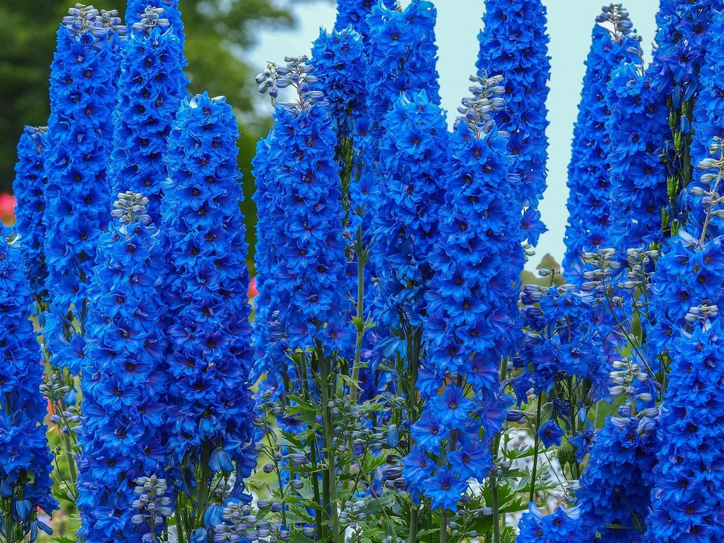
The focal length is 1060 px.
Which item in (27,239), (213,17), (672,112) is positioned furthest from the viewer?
(213,17)

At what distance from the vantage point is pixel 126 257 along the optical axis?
492 centimetres

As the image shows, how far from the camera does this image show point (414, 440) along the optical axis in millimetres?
5646

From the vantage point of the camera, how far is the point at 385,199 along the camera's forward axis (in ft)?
16.6

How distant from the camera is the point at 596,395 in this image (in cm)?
596

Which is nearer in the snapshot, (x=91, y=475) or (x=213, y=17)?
(x=91, y=475)

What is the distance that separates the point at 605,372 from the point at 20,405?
3.30 m

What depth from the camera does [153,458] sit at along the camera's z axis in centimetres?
520

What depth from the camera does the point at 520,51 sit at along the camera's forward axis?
6.01 meters

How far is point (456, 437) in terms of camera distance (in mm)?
5024

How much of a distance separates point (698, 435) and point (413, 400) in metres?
1.54

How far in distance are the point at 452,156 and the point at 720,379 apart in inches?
59.8

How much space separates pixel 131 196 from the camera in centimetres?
508

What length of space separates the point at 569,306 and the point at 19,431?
309cm

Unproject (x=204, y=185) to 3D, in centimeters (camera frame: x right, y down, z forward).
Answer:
(-76, -41, 510)

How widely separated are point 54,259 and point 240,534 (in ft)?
6.98

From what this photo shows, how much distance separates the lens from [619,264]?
574 centimetres

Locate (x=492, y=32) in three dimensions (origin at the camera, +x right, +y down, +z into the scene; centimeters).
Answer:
(73, -134, 599)

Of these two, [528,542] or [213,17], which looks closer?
[528,542]

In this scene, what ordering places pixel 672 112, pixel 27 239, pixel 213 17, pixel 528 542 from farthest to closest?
pixel 213 17
pixel 27 239
pixel 672 112
pixel 528 542

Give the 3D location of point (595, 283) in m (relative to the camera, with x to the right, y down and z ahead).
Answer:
(1.20, 0.06, 5.47)

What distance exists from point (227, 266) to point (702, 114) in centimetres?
247

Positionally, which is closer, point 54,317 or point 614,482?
point 614,482
